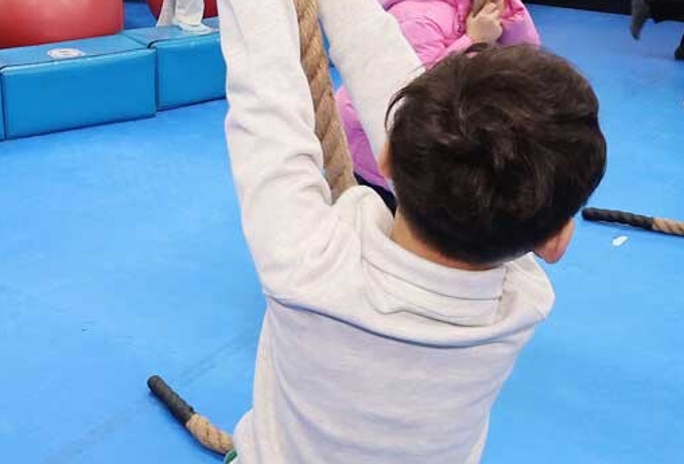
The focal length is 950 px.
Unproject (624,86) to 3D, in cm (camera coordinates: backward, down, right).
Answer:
(-437, -68, 133)

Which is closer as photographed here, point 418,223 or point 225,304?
point 418,223

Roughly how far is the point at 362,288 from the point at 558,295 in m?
1.61

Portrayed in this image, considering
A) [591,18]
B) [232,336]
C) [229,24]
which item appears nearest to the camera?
[229,24]

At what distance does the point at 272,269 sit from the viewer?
1.02 metres

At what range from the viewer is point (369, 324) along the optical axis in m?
1.00

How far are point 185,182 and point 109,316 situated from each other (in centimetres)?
91

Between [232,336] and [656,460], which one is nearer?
[656,460]

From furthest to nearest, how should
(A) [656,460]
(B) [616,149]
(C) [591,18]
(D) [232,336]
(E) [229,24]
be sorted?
(C) [591,18] > (B) [616,149] > (D) [232,336] > (A) [656,460] > (E) [229,24]

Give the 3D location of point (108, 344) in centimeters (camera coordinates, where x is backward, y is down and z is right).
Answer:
(-224, 25, -52)

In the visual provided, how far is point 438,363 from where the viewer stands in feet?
3.40

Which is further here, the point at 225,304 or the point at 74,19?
the point at 74,19

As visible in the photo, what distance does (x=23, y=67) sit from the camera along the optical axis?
3.49 metres

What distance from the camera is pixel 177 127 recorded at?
3759 mm

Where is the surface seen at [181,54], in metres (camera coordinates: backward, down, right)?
(-3.90, -0.73, -0.66)

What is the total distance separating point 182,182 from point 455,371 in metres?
2.26

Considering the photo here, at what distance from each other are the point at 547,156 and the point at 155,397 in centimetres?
135

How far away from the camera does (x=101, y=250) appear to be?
8.82 ft

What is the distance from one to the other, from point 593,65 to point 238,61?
3.96 metres

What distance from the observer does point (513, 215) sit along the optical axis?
0.91 metres

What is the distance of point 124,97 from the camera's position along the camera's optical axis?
12.3 ft

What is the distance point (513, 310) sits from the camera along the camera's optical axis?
1.05 meters

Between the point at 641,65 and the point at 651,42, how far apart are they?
0.60 meters
